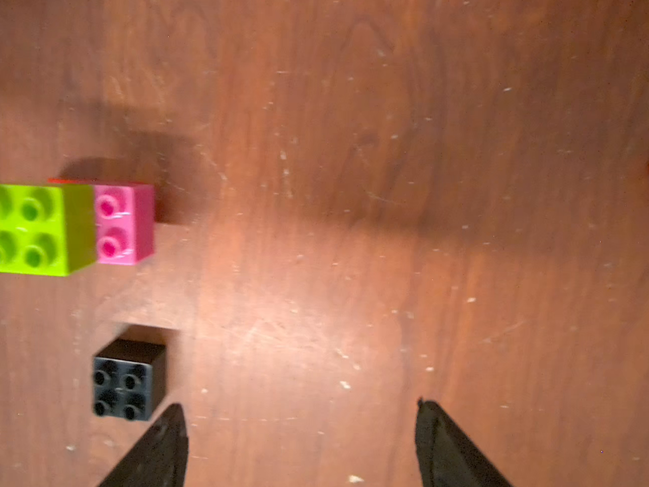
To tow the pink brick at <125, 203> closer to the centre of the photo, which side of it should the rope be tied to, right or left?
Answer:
right
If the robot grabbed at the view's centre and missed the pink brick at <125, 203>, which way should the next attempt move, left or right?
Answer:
left
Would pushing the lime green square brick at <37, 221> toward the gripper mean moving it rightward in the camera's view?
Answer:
yes
